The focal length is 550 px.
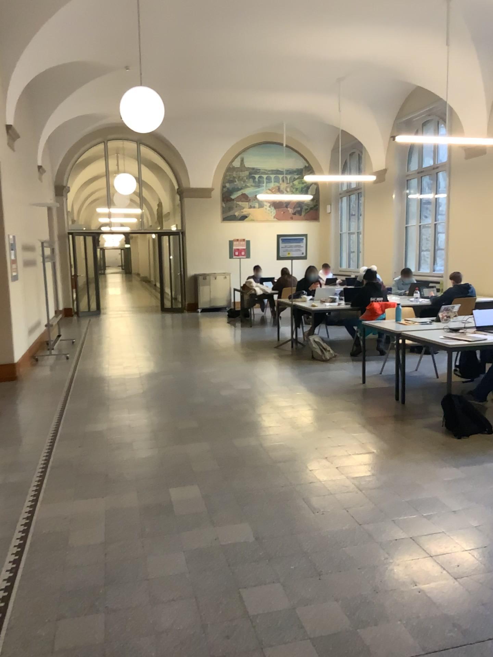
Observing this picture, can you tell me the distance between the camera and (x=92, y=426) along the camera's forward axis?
4.82 m

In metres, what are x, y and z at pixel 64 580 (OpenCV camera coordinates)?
(-0.86, 1.23, 2.61)

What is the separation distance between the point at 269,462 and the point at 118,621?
6.11 feet

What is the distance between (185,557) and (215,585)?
30 cm

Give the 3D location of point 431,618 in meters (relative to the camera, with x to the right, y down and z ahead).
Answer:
(0.78, 1.25, 2.30)

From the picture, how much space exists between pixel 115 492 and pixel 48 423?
1629 mm

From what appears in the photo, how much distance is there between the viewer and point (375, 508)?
3266 millimetres

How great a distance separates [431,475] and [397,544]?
997mm

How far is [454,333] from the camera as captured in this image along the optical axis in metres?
4.83

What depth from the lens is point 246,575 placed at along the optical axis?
2.61 meters

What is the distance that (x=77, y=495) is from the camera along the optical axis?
351cm

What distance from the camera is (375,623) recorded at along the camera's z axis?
227cm

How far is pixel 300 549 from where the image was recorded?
2822 mm

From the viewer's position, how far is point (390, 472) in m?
3.79

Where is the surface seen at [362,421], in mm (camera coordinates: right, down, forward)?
(1040, 889, 4887)

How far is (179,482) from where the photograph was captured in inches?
145
